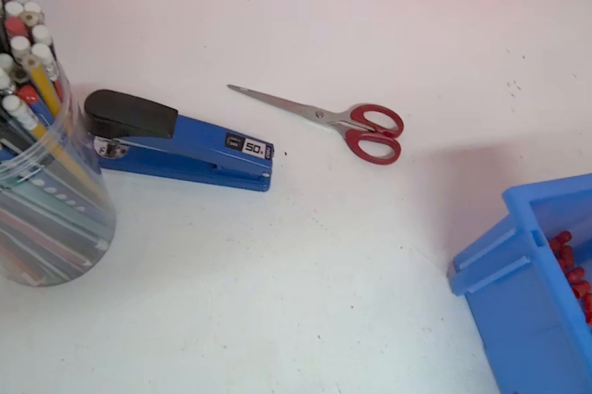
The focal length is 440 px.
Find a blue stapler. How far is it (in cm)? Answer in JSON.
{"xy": [153, 142], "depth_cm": 34.3}
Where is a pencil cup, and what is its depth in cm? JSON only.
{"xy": [30, 208], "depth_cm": 23.9}
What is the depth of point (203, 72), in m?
0.44
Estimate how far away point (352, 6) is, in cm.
53.6
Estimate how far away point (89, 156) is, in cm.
26.7
